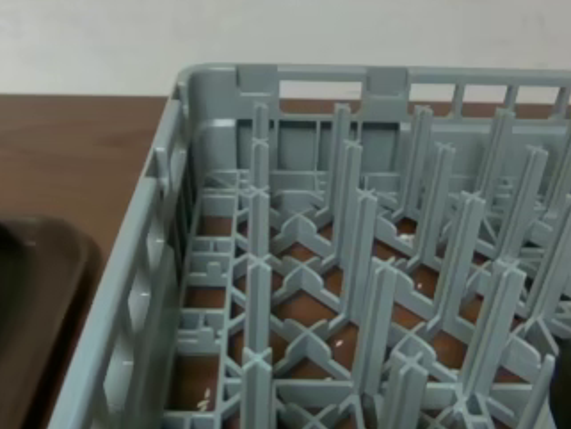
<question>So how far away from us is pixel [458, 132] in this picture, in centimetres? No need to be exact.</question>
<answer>43 cm</answer>
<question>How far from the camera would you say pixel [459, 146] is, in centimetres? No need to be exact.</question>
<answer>43 cm</answer>
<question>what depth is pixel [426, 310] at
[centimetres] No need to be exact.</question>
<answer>34 cm</answer>
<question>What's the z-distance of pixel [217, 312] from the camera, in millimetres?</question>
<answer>324 mm</answer>
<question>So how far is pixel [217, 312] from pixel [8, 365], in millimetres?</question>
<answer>114 mm</answer>
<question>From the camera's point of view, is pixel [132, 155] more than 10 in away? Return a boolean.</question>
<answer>True</answer>
